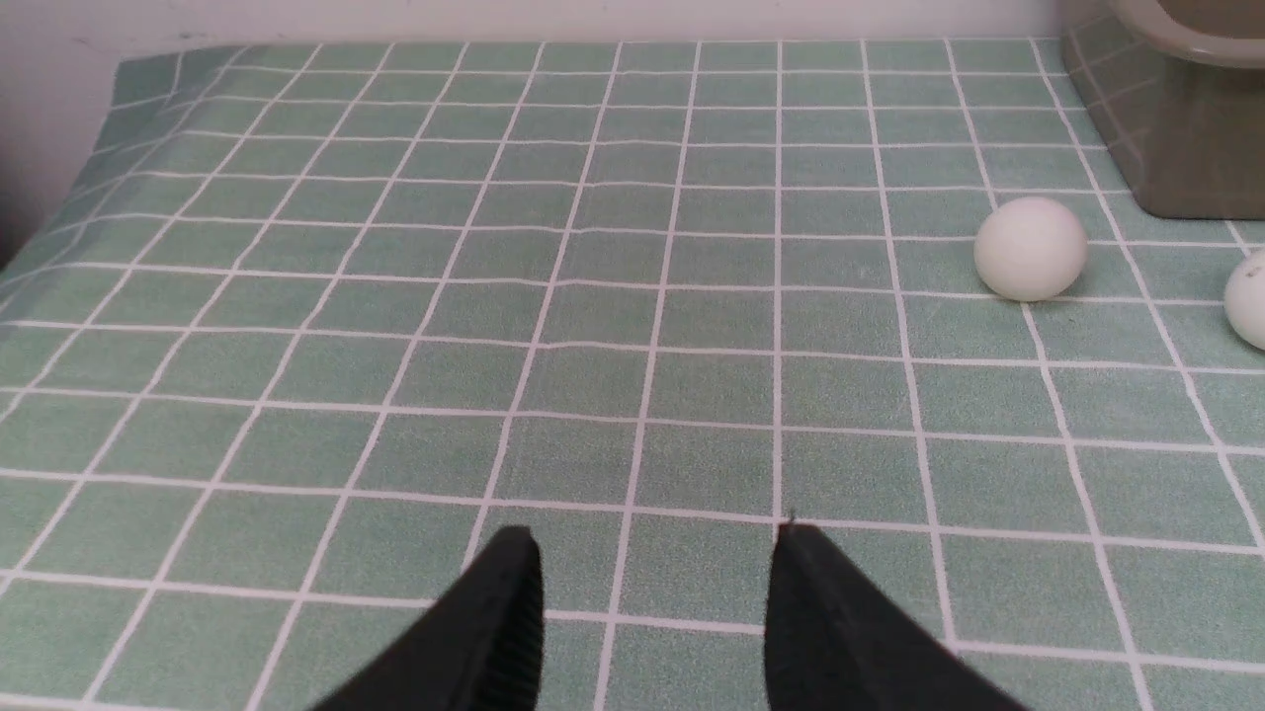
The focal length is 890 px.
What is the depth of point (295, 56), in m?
0.555
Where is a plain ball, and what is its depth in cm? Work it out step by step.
Position in the image: (1030, 240)
Edge pixels: (1031, 197), (1031, 300)
Apparent size = 300 − 197 = 103 px
True size ≈ 4.0 cm
Depth = focal length × true size / apparent size = 890 × 4.0 / 103 = 34.6 cm
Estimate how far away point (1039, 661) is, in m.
0.251
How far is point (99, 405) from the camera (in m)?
0.341
